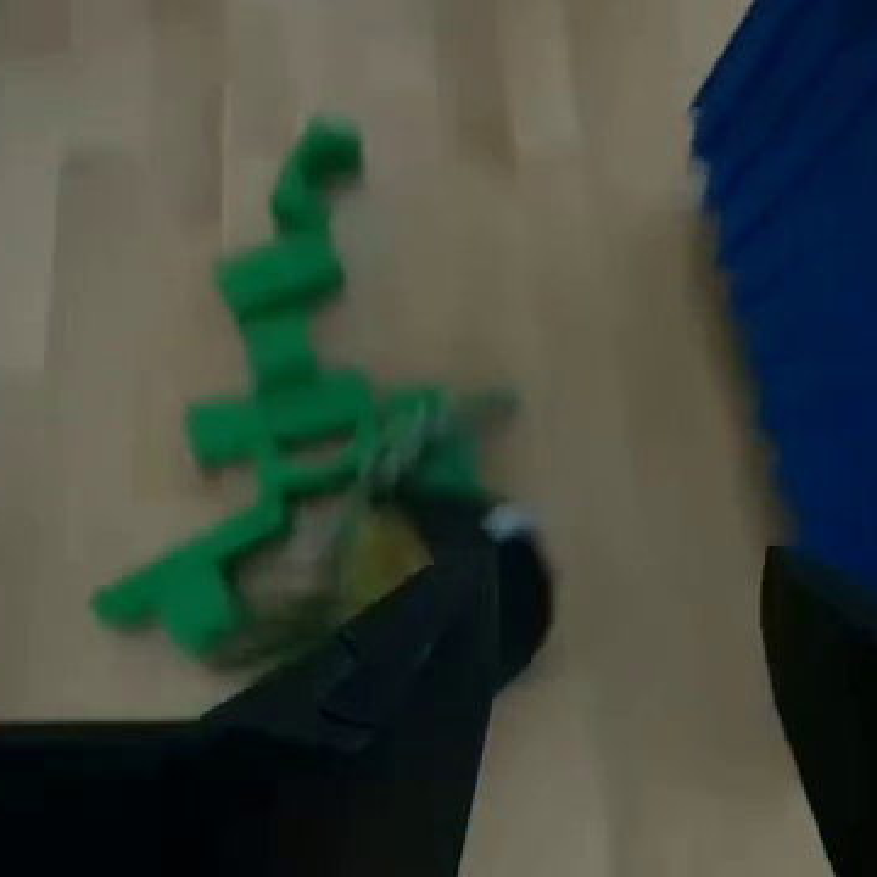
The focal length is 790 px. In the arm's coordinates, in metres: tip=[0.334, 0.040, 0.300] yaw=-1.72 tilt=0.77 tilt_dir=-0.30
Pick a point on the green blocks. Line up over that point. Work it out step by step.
Green blocks: pixel (261, 451)
Spot straight below the gripper: (484, 719)
Offset right in the picture ≈ -0.118 m
Offset up in the picture ≈ 0.123 m
Picture right, in the arm's axes = (cos(yaw), sin(yaw)) = (cos(-1.72), sin(-1.72)) = (-0.149, -0.989)
Picture up, in the arm's axes = (-sin(yaw), cos(yaw)) = (0.989, -0.149)
Move = offset right × picture right + offset up × picture up = -0.118 × (-0.149, -0.989) + 0.123 × (0.989, -0.149) = (0.139, 0.098) m
Target = tip + move = (0.334, 0.040) + (0.139, 0.098) = (0.473, 0.138) m
Distance to move = √(0.139² + 0.098²) = 0.170 m
Lined up already (within 0.02 m)? 0.170 ≥ 0.02, so no
